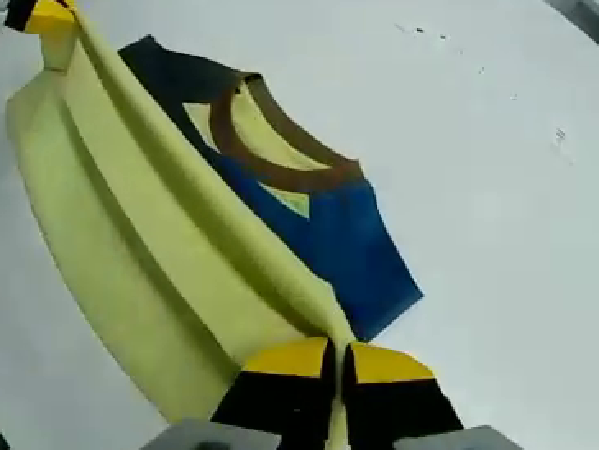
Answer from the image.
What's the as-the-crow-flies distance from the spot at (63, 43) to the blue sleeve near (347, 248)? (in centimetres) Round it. around 26 centimetres
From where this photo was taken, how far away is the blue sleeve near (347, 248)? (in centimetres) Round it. around 23 centimetres
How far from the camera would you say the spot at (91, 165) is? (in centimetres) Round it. around 21 centimetres
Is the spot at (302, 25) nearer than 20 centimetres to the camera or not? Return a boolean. false
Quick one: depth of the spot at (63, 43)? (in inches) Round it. around 8 inches
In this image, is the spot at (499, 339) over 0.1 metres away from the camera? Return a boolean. true
